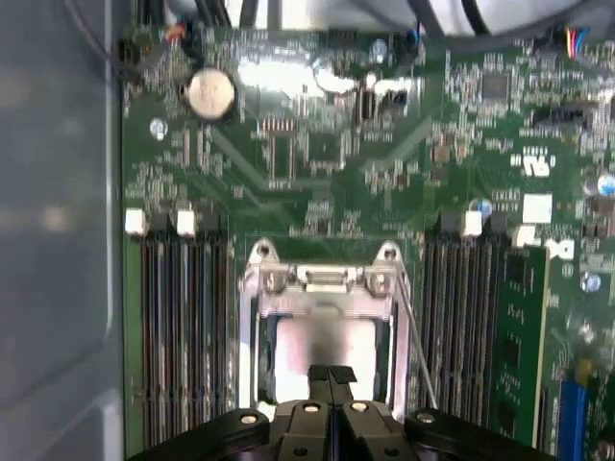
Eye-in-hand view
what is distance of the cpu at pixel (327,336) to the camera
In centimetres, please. 16.6cm, roughly.
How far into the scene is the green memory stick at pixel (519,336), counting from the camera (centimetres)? Estimated at 15.3cm.
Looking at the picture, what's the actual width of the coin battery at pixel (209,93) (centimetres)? Around 2.3cm, I'd say.
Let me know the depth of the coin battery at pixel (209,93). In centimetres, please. Estimated at 16.1cm.
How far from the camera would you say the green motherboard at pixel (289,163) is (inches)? The green motherboard at pixel (289,163) sits about 6.7in away.
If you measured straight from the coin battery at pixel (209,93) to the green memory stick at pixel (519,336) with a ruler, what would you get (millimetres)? 163mm or so.
